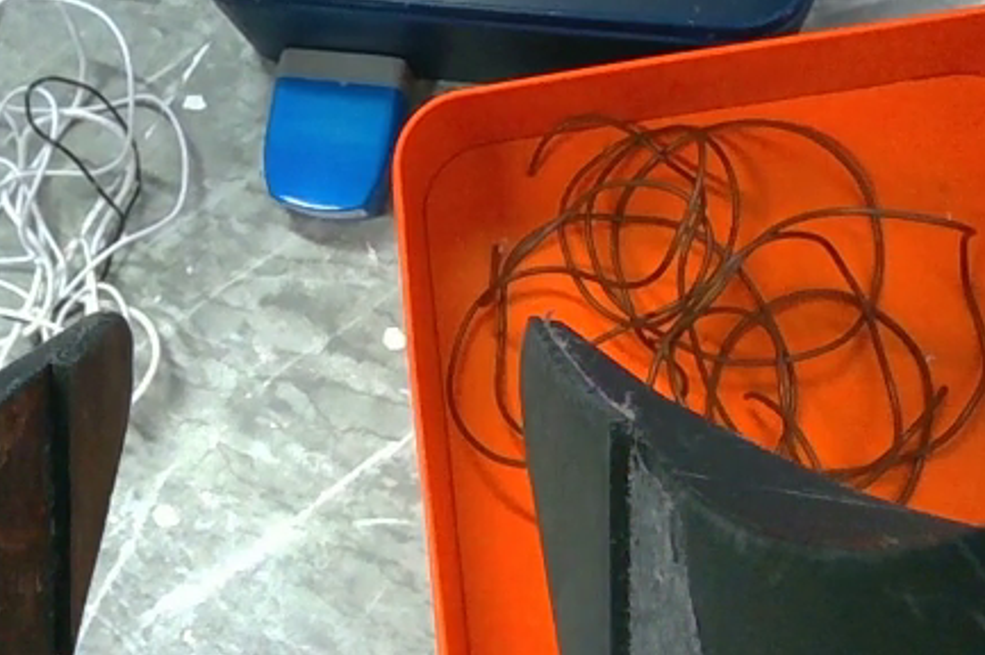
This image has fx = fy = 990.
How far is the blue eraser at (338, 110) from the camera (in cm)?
32.0
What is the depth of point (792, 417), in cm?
27.7
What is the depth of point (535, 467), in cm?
13.5
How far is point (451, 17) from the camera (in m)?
0.28
